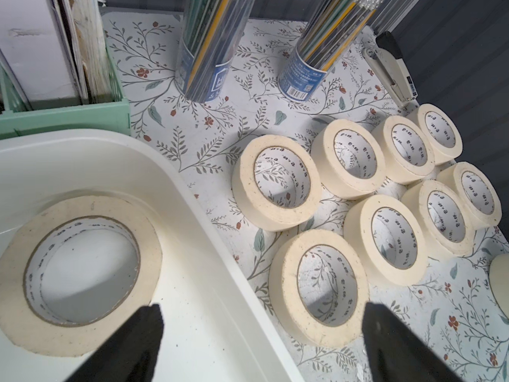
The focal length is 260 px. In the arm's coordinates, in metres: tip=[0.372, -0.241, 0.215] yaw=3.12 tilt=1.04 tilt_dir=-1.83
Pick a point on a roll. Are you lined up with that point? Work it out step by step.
Roll: pixel (317, 272)
Spot straight below the gripper: (185, 326)
Error right in the picture ≈ 0.157 m
Error up in the picture ≈ 0.055 m
Picture right, in the arm's axes = (cos(yaw), sin(yaw)) = (cos(3.12), sin(3.12)) = (-1.000, 0.022)
Picture up, in the arm's axes = (-sin(yaw), cos(yaw)) = (-0.022, -1.000)
Move = error right × picture right + error up × picture up = 0.157 × (-1.000, 0.022) + 0.055 × (-0.022, -1.000) = (-0.158, -0.052) m
Target = tip + move = (0.372, -0.241) + (-0.158, -0.052) = (0.214, -0.293) m
Length of the move = √((-0.158)² + (-0.052)²) = 0.166 m
Lined up (within 0.02 m)? 0.166 ≥ 0.02, so no
